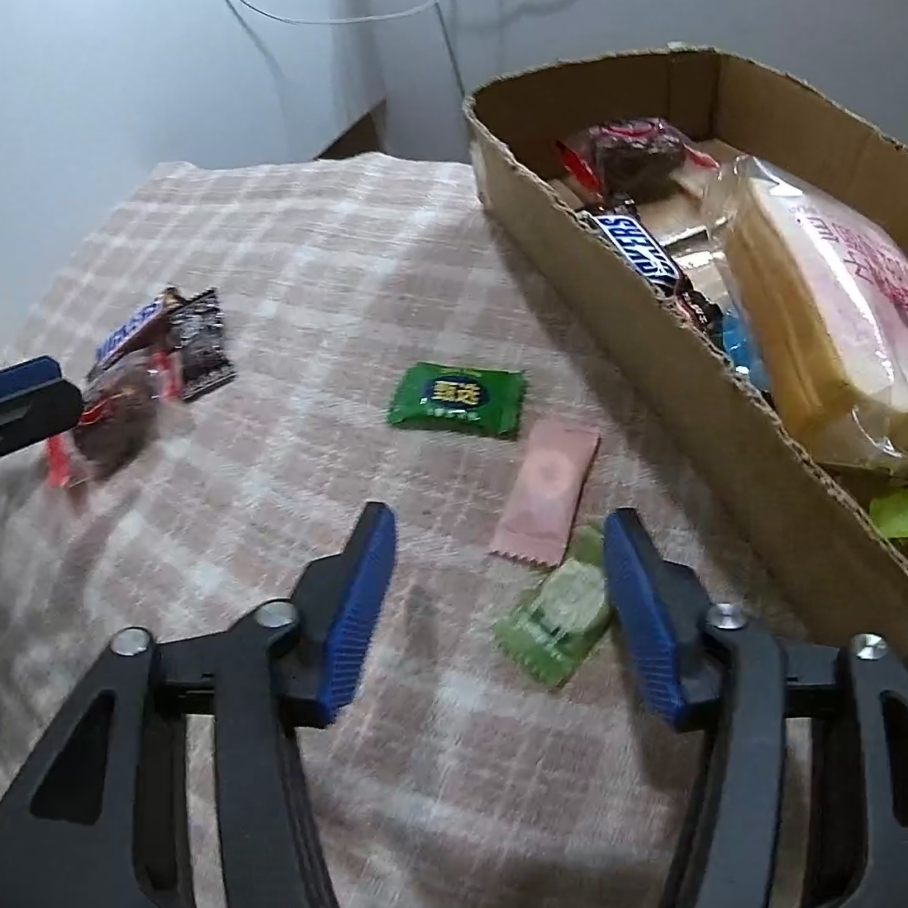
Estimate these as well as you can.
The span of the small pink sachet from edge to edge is 0.02 meters.
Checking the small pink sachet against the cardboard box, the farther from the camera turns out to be the small pink sachet.
